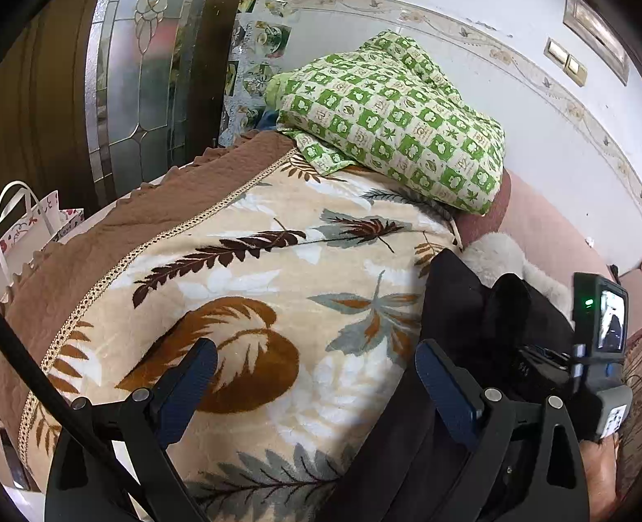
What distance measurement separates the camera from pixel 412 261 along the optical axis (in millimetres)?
383

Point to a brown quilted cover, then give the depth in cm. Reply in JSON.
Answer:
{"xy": [154, 209], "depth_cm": 28.9}

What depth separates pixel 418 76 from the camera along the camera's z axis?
520 millimetres

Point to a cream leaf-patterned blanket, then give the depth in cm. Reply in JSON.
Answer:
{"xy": [277, 291], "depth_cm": 26.5}

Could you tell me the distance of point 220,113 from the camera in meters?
0.759

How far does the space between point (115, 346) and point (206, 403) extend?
0.337ft

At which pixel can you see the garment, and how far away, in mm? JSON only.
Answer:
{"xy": [454, 308], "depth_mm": 262}

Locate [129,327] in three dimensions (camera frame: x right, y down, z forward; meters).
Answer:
(-0.177, 0.060, 0.178)

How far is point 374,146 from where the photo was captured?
0.433 meters

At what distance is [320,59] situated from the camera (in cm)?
46.3

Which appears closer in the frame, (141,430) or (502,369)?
(141,430)

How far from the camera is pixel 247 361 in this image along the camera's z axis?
186 mm

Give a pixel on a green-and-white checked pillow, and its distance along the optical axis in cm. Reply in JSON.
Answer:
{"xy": [400, 119], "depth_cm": 39.4}

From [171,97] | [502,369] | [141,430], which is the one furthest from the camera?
[171,97]

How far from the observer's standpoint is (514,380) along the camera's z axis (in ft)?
0.491

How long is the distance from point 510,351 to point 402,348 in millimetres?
124

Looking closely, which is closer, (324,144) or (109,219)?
(109,219)

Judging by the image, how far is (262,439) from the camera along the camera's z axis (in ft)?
0.505

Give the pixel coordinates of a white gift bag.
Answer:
(27,234)

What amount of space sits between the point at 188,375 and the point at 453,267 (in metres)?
0.324

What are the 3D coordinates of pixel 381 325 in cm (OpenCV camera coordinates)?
(7.0, 7.3, 27.8)

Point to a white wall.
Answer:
[544,131]

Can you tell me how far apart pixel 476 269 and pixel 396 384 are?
0.820ft
